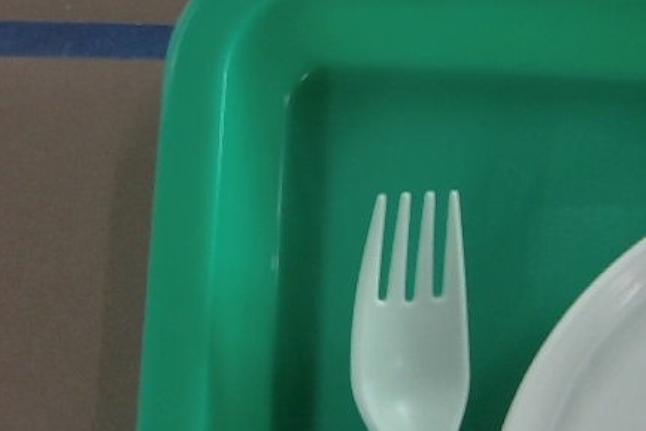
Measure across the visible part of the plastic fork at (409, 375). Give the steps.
Physical size ~ 2.5 cm
Edge pixels: (351, 375), (469, 375)
Size in the image = 469 - 351 = 118 px
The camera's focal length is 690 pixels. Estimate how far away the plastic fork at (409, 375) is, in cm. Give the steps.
Depth = focal length * physical size / size in the image = 690 * 2.5 / 118 = 14.6 cm
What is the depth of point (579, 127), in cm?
18.1
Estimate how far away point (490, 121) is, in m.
0.181
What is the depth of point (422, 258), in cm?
16.4
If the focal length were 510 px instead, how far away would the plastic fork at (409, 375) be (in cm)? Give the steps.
Depth = focal length * physical size / size in the image = 510 * 2.5 / 118 = 10.8 cm
